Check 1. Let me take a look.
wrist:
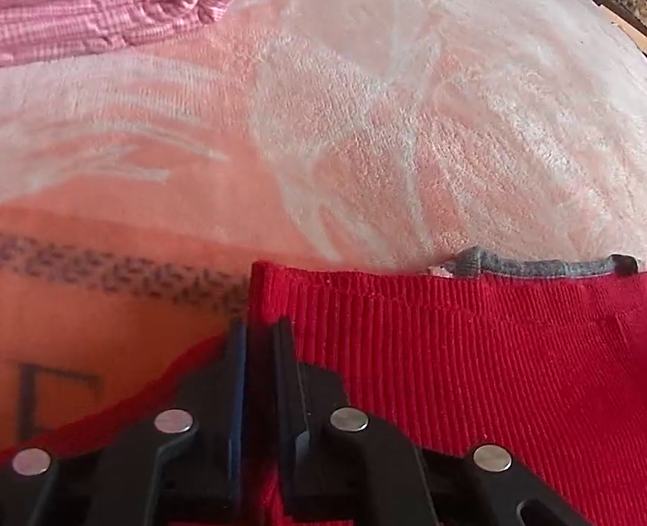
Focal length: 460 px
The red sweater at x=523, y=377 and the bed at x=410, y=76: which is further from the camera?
the bed
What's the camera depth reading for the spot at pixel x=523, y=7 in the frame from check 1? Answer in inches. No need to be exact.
20 inches
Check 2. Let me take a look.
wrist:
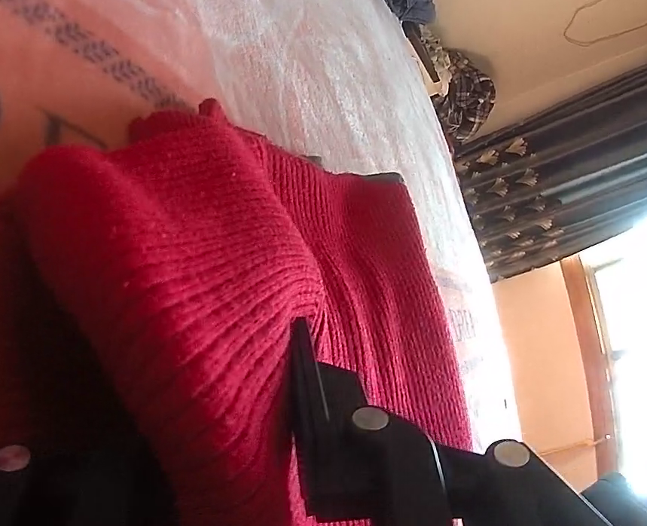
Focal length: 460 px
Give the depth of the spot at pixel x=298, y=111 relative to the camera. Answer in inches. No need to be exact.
11 inches
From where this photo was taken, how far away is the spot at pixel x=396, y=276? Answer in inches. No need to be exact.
9 inches
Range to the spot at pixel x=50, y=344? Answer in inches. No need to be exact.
4 inches
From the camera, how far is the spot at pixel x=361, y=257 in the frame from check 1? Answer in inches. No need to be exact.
7 inches
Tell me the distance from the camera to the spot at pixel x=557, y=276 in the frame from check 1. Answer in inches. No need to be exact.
8 inches
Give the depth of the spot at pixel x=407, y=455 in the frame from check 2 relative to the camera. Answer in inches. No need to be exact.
3 inches
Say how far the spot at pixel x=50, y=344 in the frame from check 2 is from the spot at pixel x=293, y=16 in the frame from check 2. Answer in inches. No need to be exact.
14 inches
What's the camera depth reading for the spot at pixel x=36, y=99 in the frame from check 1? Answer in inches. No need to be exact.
6 inches
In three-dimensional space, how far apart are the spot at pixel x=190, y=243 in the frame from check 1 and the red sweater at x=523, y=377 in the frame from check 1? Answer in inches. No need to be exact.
5 inches
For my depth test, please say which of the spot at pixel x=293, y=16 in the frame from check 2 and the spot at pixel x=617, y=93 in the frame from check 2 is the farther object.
the spot at pixel x=617, y=93 in the frame from check 2
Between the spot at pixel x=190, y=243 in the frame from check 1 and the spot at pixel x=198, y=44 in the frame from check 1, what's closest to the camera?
the spot at pixel x=190, y=243 in the frame from check 1
